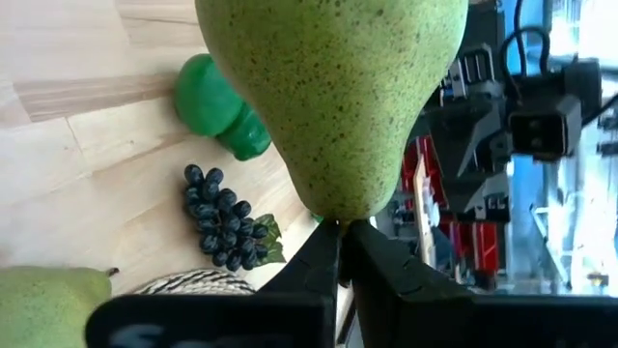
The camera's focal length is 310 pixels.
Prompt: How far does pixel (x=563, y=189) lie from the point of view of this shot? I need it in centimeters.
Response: Maybe 382.7 cm.

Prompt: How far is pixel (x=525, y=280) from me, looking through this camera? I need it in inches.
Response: I'd say 166.4 in.

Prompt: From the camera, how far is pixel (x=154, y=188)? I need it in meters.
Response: 0.290 m from the camera.

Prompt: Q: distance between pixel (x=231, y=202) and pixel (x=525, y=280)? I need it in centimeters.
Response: Close to 514.9 cm.

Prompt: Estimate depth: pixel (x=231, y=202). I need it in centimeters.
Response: Estimated at 30.7 cm.

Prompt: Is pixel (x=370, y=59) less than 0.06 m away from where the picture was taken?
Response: Nope.

